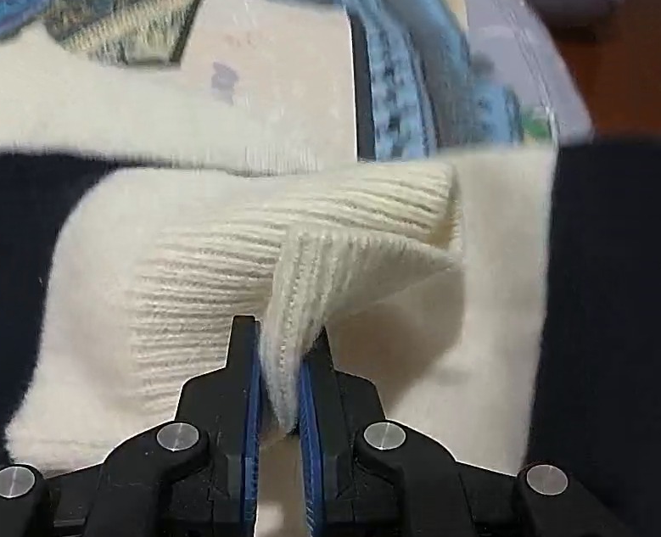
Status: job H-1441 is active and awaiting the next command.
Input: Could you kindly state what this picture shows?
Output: The picture shows a black robotic gripper grasping a piece of cream-coloured knitted fabric, with blue textiles in the background.
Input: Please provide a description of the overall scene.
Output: A black gripper with blue-lined jaws holds a fold of cream-coloured knitted fabric. The fabric lies over a surface with cream and dark navy areas. Behind it are blue textiles and other patterned items, with a reddish-brown surface visible in the upper right corner.
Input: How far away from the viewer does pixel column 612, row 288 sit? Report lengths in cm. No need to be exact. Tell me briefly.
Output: 13 cm from the camera.
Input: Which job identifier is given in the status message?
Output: The job identifier given is H-1441.
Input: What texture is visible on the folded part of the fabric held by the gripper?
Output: Ribbed knit lines.
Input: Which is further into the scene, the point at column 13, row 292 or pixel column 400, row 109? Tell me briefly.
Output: Pixel column 400, row 109 is farther.
